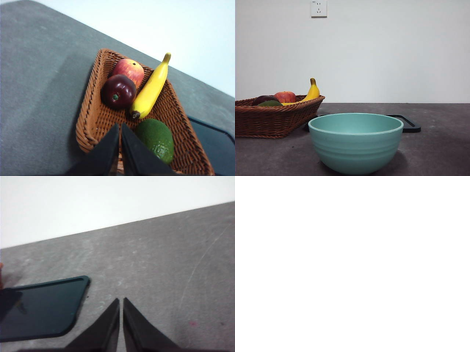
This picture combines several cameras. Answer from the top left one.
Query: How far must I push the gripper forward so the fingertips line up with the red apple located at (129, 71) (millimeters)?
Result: about 229 millimeters
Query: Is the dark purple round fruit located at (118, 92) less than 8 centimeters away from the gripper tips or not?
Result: no
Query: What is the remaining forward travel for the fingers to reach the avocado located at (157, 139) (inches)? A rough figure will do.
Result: about 4 inches
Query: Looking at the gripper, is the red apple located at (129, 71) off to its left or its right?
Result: right
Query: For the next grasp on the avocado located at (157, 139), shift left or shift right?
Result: right
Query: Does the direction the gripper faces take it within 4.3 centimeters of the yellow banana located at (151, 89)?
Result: no
